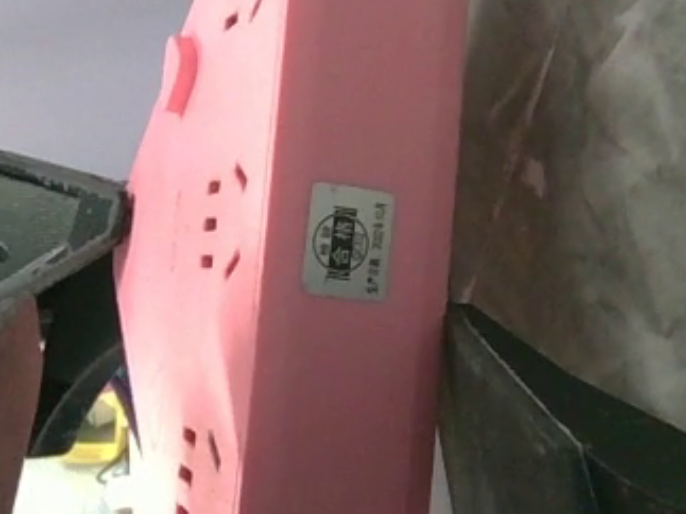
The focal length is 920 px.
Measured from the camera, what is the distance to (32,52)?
745mm

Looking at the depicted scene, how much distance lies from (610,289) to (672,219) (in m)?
0.020

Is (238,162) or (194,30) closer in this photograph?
(238,162)

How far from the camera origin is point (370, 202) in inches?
5.03

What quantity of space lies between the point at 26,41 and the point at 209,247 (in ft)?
2.156

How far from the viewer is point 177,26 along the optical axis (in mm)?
760

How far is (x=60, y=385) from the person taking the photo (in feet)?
1.027

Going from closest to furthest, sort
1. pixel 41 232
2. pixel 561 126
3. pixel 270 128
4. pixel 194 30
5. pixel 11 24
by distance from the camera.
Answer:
pixel 270 128, pixel 561 126, pixel 194 30, pixel 41 232, pixel 11 24

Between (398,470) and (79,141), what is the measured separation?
0.759 meters

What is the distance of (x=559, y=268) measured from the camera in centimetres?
15.9

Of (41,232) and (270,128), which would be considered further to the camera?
(41,232)

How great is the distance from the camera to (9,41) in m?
0.729

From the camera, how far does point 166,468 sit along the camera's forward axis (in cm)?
16.2

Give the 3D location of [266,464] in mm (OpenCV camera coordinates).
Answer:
(-10, 27, 122)

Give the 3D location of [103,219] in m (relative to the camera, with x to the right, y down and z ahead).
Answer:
(-0.058, -0.009, 0.218)

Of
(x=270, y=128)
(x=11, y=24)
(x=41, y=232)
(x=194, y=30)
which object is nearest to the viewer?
(x=270, y=128)

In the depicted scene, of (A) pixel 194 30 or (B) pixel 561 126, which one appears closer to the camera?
(B) pixel 561 126

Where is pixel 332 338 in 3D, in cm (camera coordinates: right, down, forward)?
(-0.2, 1.1, 12.6)

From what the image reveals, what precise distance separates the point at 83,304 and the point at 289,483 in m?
0.197

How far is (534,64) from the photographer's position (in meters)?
0.162

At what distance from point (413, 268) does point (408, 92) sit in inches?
0.97

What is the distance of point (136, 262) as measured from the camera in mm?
213

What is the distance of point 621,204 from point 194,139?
0.074 metres
